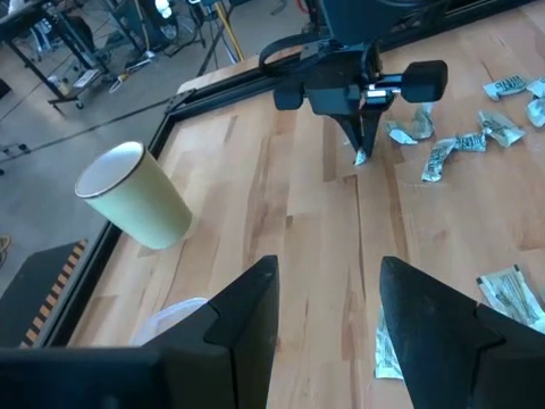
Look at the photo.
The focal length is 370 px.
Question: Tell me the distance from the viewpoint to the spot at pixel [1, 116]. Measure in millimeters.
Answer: 4616 mm

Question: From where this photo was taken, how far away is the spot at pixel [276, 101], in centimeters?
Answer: 43.2 cm

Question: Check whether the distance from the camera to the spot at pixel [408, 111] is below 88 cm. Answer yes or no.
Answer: Yes

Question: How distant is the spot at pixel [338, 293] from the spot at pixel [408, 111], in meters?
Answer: 0.268 m

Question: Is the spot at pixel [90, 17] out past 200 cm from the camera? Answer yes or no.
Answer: Yes

